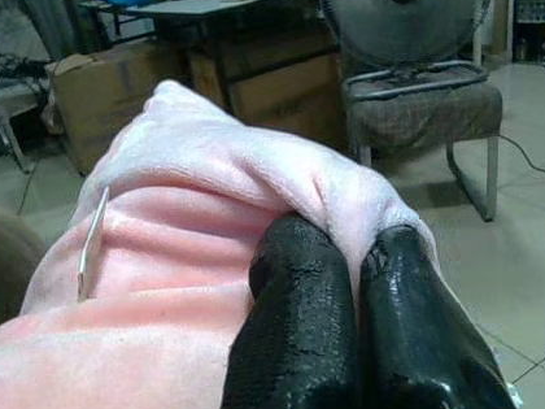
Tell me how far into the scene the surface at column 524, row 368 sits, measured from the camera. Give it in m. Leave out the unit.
1.075
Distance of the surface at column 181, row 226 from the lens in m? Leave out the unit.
0.121
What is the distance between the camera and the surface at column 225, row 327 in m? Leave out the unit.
0.097
